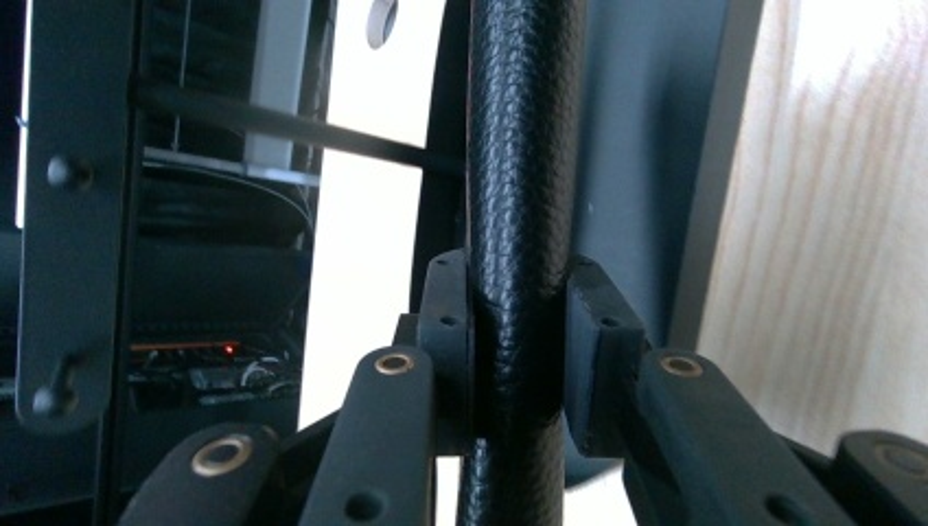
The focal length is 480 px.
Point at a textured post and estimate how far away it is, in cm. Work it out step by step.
Location: (526, 38)
Edges: (469, 260), (566, 263)
Apparent span = sqrt((566 - 469)**2 + (263 - 260)**2) = 97 px
Actual span ~ 1.9 cm
Depth = focal length * actual span / apparent span = 480 * 1.9 / 97 = 9.4 cm
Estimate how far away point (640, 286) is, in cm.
20.1
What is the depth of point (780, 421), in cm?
16.5
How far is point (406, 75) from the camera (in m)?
0.347
